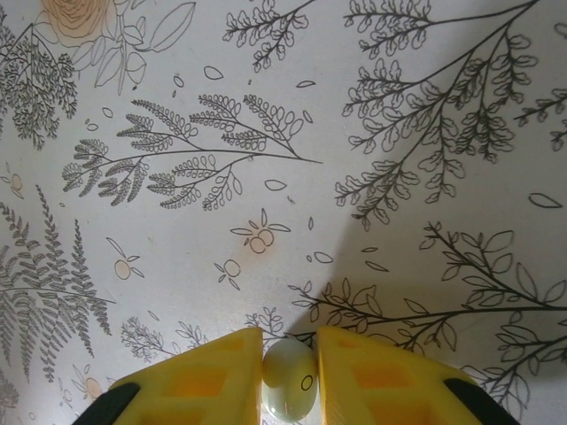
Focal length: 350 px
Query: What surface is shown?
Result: A white surface with a botanical print
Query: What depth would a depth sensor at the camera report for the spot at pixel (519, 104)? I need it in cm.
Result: 6.8 cm
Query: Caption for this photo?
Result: A yellow gripper holds a small pale object over a botanical-patterned surface.
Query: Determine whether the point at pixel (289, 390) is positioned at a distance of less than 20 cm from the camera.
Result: yep
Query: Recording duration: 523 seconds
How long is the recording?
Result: The recording is 523 seconds long.
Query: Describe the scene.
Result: A yellow gripper at the bottom of the view holds a small, glossy, pale rounded object. Behind it is a white surface printed with dark line drawings of leafy branches, plus a few orange-tinted flowers and berries. A soft shadow falls across part of the surface.
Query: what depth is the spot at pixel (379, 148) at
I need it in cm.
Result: 8.2 cm
